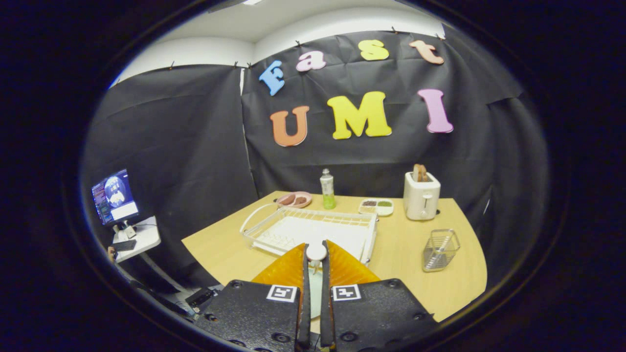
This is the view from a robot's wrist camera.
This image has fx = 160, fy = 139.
Prompt: Distance of the dish rack seen at [274, 230] from the lens? Answer in a sentence.
Response: The distance between the camera and the dish rack seen at [274, 230] comes out to 0.589 m.

Prompt: What's the camera's distance to the spoon seen at [316, 253]? Answer in a sentence.
Response: The camera sees the spoon seen at [316, 253] at a depth of 0.115 m.

Prompt: Depth-wise, the spot at pixel [427, 237] or the spot at pixel [344, 86]: which comes first? Answer in a sentence.
Response: For the spot at pixel [427, 237] versus the spot at pixel [344, 86], closer to the camera is the spot at pixel [427, 237].

Prompt: Estimate the distance from the camera to the spot at pixel [223, 152]. Answer in a sentence.
Response: The spot at pixel [223, 152] sits 0.987 m from the camera.

Prompt: Calculate the distance from the spoon seen at [316, 253] to the dish rack seen at [274, 230]. Answer in a sentence.
Response: The actual distance between the spoon seen at [316, 253] and the dish rack seen at [274, 230] is close to 0.531 m.

Prompt: I want the one farther from the camera, the spot at pixel [314, 260] or the spot at pixel [422, 163]. Answer in a sentence.
Response: Of the spot at pixel [314, 260] and the spot at pixel [422, 163], the camera is farther from the spot at pixel [422, 163].

Prompt: Out of the spot at pixel [376, 160] and the spot at pixel [401, 252], which is closer in? Answer in a sentence.
Response: Of the two, the spot at pixel [376, 160] and the spot at pixel [401, 252], the one nearest the camera is the spot at pixel [401, 252].

Prompt: How far off is the spot at pixel [314, 260] from the spot at pixel [376, 160]? Answer in a sentence.
Response: The spot at pixel [376, 160] and the spot at pixel [314, 260] sit about 0.845 m from each other.

